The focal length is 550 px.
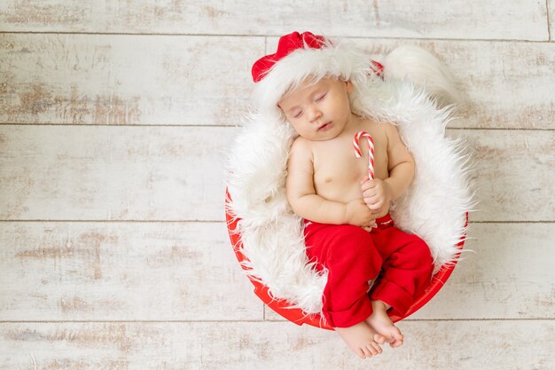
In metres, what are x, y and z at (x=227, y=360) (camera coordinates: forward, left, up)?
(1.24, 0.11, -0.40)

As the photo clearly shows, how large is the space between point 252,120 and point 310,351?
1.76 ft

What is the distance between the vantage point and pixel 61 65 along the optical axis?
4.37 ft

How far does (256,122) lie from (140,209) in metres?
0.36

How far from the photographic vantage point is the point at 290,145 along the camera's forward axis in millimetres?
1167

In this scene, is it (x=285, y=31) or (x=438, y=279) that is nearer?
(x=438, y=279)

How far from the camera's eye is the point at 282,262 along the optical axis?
112cm

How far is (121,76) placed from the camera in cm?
133

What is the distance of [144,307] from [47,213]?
0.32 meters

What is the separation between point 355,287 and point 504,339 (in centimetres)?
46

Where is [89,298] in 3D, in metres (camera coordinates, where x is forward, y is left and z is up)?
(1.26, 0.43, -0.26)

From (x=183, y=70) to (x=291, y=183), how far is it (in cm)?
42

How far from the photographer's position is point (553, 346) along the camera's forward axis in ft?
4.14

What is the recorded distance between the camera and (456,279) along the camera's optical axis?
1.27 m

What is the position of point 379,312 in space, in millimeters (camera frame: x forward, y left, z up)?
(1070, -198, -249)

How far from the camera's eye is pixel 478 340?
1259mm

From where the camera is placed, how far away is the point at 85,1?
1.36 meters

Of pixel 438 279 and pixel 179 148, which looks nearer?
pixel 438 279

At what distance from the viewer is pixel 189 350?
1.24 meters

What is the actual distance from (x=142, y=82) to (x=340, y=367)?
815 millimetres
